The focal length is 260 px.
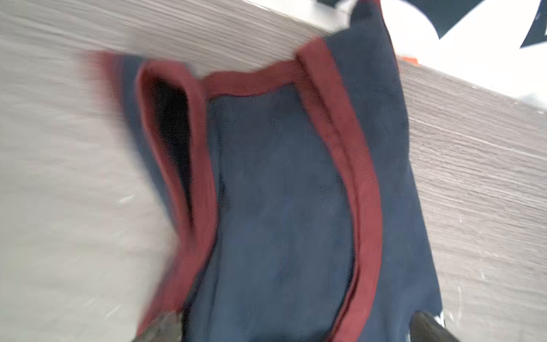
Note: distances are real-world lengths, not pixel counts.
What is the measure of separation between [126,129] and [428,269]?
0.25 meters

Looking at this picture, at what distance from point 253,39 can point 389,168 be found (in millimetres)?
142

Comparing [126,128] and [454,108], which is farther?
[454,108]

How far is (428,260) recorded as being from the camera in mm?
190

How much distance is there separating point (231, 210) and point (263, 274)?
0.05m

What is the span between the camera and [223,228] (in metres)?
0.18

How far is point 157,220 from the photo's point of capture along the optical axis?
0.19 meters

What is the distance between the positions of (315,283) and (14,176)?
8.56 inches

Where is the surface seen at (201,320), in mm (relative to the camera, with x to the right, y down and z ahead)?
(-48, 95, 171)

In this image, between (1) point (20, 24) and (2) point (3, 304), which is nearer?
(2) point (3, 304)

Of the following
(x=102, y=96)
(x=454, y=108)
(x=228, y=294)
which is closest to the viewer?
(x=228, y=294)

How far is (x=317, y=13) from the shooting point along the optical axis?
21.8 centimetres

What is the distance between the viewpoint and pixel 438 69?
8.75 inches

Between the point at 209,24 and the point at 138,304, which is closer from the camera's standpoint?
the point at 138,304

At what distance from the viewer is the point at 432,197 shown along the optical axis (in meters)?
0.20

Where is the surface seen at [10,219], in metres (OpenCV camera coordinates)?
(-0.174, 0.031, 0.180)

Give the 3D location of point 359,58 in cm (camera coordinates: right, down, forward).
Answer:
(6.7, -8.1, 19.7)

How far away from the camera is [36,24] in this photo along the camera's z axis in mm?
197

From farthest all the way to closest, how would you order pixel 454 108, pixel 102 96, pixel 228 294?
1. pixel 454 108
2. pixel 102 96
3. pixel 228 294

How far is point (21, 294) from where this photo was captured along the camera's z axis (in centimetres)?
17.5

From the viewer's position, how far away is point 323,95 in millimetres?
194

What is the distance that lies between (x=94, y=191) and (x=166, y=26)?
0.410ft

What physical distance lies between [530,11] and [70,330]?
390 millimetres
